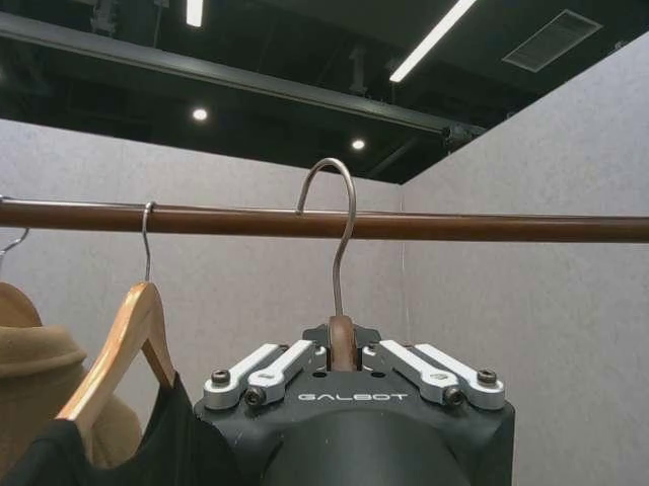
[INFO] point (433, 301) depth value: 2.0 m
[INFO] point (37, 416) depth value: 0.3 m
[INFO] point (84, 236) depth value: 1.7 m
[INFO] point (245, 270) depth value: 2.0 m
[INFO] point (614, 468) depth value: 1.2 m
